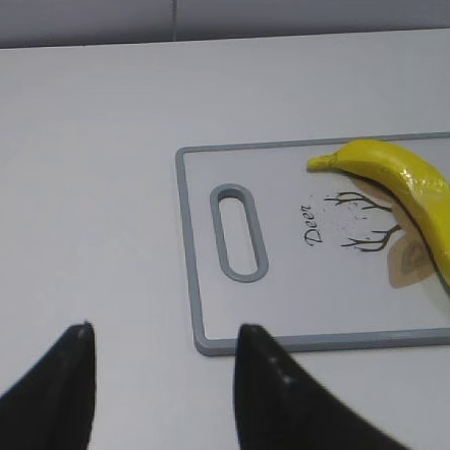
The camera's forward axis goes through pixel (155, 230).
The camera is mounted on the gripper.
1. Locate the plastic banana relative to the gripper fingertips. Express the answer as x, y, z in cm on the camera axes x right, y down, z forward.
(22.1, -7.0, 30.8)
